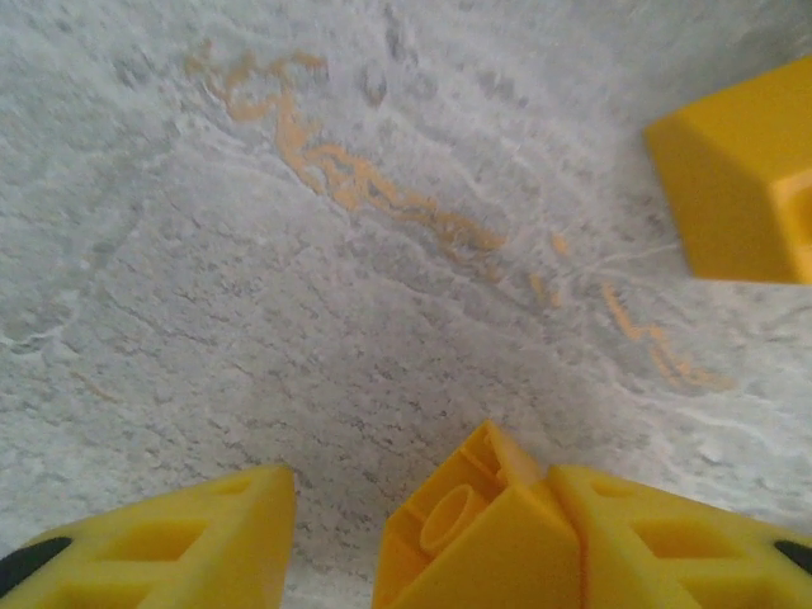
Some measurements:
1. How far is the yellow lego @ [476, 533] laterally from where the fingertips are?
Looks like 0.8 cm to the right.
